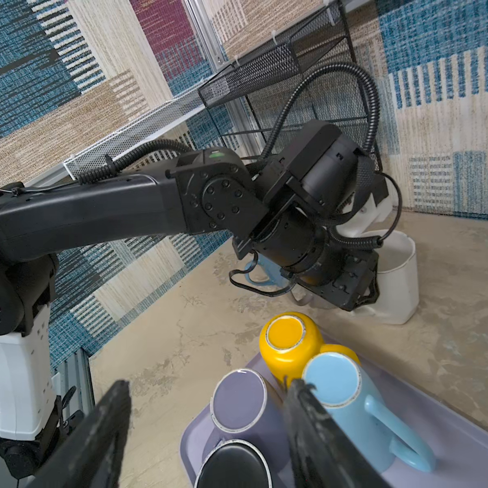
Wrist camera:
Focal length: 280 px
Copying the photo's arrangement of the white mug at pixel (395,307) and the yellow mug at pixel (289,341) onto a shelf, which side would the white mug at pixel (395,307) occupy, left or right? Right.
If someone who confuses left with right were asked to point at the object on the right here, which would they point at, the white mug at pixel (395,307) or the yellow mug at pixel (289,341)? The yellow mug.
